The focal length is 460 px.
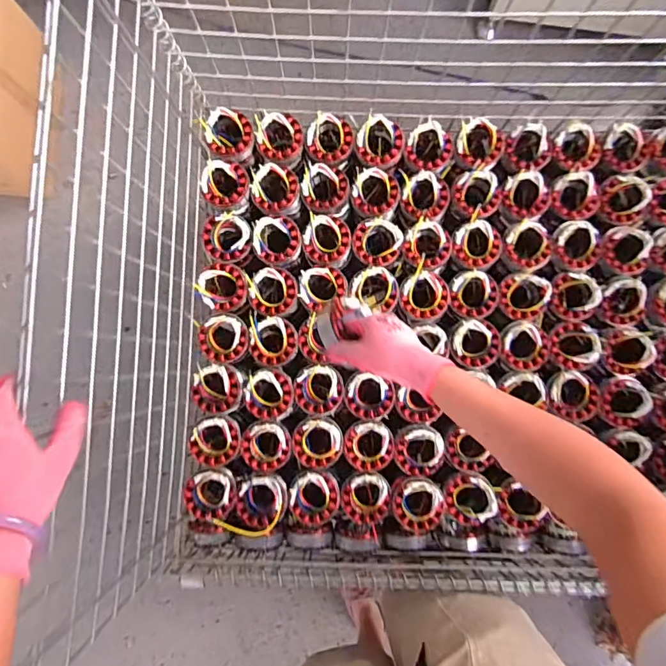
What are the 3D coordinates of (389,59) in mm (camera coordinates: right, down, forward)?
(83, -400, 676)

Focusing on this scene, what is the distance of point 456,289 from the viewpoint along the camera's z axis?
83.0 centimetres

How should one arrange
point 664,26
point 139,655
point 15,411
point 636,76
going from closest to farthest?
point 15,411 < point 664,26 < point 636,76 < point 139,655

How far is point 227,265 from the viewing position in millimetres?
818

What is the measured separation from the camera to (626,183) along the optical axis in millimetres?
825

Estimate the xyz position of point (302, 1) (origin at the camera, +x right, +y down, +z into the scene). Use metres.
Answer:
(-0.037, -0.407, 0.568)

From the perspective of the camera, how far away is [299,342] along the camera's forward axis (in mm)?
821

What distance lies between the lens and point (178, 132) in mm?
712

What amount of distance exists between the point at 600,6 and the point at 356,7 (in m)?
0.298

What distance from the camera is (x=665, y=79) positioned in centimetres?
73.5

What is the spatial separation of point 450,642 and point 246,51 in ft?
2.765

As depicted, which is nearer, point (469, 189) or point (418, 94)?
point (418, 94)

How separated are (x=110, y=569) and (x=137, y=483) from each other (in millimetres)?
103

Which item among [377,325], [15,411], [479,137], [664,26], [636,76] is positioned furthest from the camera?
[479,137]

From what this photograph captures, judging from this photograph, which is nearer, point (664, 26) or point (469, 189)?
point (664, 26)

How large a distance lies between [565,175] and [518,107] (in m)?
0.150

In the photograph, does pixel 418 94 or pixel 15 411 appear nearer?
pixel 15 411

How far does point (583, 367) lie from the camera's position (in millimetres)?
829

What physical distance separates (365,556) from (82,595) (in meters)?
0.460

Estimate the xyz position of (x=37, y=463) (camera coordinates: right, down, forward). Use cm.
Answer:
(-24.5, 10.8, 38.3)

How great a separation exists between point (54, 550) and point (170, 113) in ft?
1.911

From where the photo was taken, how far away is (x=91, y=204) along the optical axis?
0.490m

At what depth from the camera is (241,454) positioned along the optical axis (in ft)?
2.659
